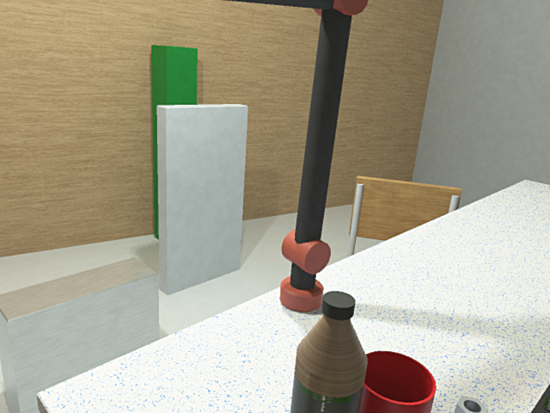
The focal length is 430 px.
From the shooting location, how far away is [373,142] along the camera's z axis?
4.187 m

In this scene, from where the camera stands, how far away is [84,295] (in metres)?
1.490

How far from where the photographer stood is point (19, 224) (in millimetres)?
2705

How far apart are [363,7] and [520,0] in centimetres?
375.9

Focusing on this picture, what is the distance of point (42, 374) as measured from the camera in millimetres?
1452

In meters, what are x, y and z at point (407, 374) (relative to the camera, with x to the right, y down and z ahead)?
(0.162, 0.205, 0.527)

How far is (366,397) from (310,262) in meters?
0.274

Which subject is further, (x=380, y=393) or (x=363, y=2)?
(x=363, y=2)

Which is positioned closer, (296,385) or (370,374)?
(296,385)

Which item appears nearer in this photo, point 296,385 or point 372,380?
point 296,385

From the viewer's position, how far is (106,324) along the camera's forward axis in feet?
5.176

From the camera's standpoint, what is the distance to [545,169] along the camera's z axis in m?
3.538

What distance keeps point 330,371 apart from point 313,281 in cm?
36.3

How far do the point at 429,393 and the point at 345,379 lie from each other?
0.545ft

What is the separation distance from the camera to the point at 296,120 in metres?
3.610

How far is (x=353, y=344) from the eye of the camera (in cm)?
39.6

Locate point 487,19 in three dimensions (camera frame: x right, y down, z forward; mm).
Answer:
(1866, -1639, 3793)
